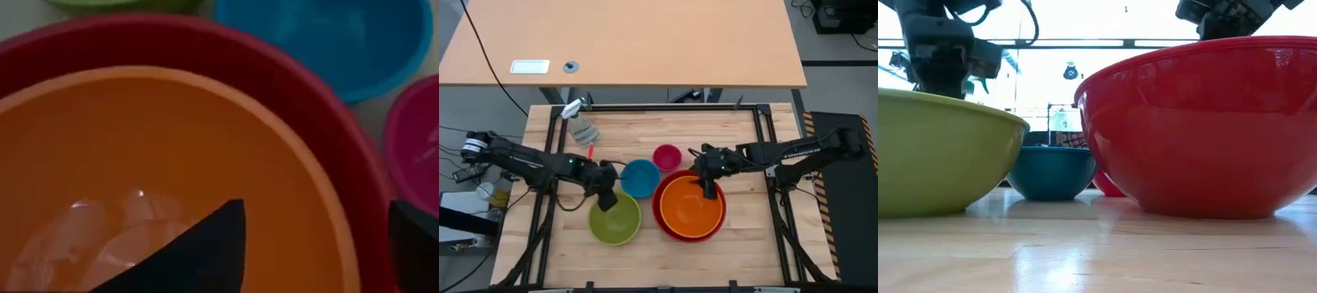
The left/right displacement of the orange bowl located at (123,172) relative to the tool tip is 106 millimeters left.
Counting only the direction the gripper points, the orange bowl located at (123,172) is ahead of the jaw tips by 120 millimeters.
